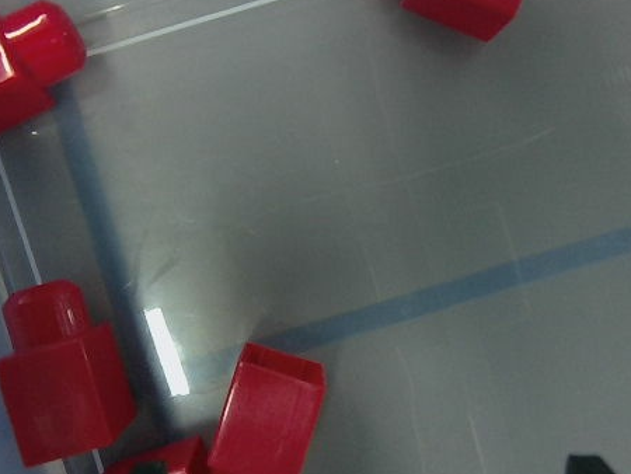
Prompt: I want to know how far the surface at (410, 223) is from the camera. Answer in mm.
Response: 249 millimetres.

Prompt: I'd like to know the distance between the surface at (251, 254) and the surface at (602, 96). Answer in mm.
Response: 149 millimetres.

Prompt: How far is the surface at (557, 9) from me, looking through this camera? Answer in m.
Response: 0.25 metres.

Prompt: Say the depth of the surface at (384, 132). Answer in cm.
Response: 25 centimetres.

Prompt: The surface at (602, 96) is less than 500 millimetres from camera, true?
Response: Yes.

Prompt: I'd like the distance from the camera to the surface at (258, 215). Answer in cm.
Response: 25 centimetres.

